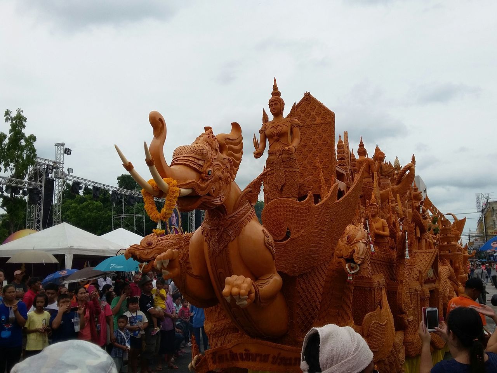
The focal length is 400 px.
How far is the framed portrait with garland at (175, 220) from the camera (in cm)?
422.3
